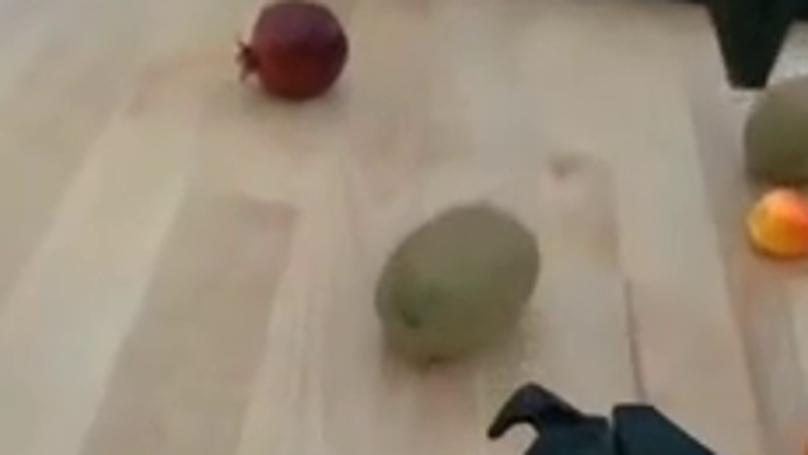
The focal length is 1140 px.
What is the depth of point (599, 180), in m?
0.544
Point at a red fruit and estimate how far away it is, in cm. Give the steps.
Location: (295, 47)
Edges: (254, 28), (342, 72)
Size in the image = √((342 − 254)² + (72 − 28)²) = 98 px
Physical size ≈ 4.6 cm
Distance from the camera = focal length × physical size ÷ size in the image = 1140 × 4.6 ÷ 98 = 53.5 cm
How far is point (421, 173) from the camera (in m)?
0.521
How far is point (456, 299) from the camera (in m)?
0.400
